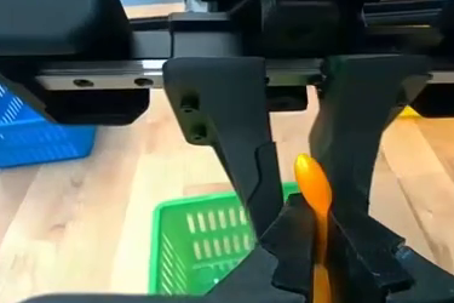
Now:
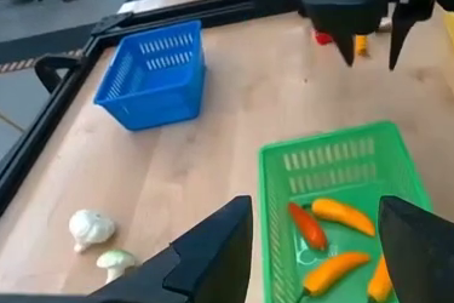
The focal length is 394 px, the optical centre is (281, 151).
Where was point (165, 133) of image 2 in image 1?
[43, 174]
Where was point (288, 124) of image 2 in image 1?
[199, 171]
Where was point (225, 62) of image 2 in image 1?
hidden
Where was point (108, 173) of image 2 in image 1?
out of view
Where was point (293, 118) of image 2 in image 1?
[205, 164]
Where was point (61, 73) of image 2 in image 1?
out of view
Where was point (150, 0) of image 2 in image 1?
hidden
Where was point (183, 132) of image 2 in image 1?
[67, 174]
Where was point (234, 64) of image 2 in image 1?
hidden
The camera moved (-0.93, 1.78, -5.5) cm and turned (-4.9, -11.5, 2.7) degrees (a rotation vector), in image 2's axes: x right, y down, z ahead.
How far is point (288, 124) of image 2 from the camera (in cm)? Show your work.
Same point in image 1: (199, 171)
Lens distortion: small
With the camera's turn undone = (199, 171) rotated by (4.9, 11.5, -2.7) degrees = (280, 139)
Disparity in y = 139 - 124 = 15 px
Pixels from centre = 139 - 151 = -12 px
Depth = (focal length · move down - pixels from centre · move ahead) / disparity = (394 · 1.78 - (-12) · (-5.5)) / 15 = (701.32 - 66) / 15 = 635.32 / 15 = 42.4 cm
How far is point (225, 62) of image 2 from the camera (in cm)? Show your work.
Same point in image 1: hidden, so can't triangulate
Depth ≈ 54.6 cm
